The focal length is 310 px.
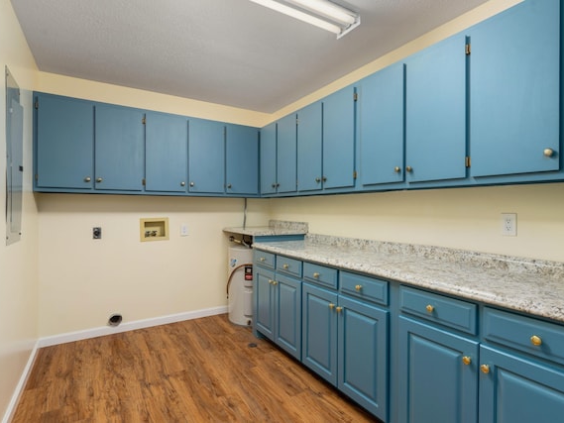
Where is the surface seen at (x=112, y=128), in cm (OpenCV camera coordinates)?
(-158, -78, 295)

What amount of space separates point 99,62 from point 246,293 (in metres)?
2.55

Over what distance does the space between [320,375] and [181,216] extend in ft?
7.45

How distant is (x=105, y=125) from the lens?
9.59 feet

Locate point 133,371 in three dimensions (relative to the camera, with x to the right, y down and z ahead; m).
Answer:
(-1.17, 1.27, 2.48)

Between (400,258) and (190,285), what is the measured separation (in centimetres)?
249

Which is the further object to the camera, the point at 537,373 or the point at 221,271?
the point at 221,271

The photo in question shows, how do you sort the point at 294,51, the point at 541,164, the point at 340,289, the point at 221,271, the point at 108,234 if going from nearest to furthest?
the point at 541,164 < the point at 340,289 < the point at 294,51 < the point at 108,234 < the point at 221,271

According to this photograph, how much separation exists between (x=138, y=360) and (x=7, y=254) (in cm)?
132

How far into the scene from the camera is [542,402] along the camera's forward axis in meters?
1.06

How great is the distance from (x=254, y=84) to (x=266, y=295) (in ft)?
6.85

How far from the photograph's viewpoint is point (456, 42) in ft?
5.31

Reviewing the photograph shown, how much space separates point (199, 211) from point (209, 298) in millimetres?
1054

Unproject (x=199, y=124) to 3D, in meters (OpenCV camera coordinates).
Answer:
(-0.88, -0.94, 3.36)

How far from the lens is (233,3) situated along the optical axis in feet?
6.25

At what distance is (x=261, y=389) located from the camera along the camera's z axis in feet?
7.17

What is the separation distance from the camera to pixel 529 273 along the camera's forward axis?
1.55 meters

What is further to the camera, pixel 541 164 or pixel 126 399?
pixel 126 399

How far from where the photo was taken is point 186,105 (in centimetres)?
359

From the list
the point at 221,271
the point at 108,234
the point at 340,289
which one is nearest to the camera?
the point at 340,289

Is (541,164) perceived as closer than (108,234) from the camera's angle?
Yes

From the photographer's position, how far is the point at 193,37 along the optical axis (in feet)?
7.47

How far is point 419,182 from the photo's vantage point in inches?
72.4
